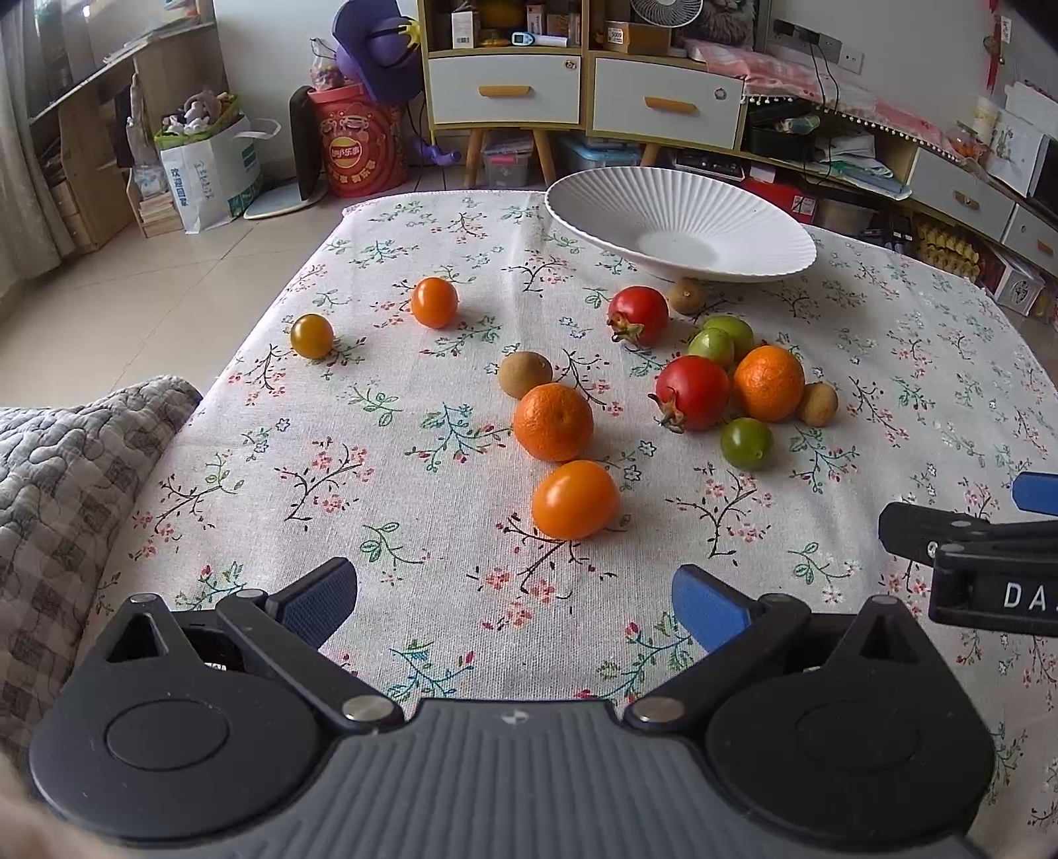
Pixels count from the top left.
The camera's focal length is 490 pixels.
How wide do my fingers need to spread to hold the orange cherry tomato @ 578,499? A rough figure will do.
4 cm
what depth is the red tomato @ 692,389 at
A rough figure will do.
22 cm
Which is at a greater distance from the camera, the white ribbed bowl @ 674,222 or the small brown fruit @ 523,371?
the white ribbed bowl
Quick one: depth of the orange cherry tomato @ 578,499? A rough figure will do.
19 cm
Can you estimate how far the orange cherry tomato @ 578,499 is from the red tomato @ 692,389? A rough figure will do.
8 cm
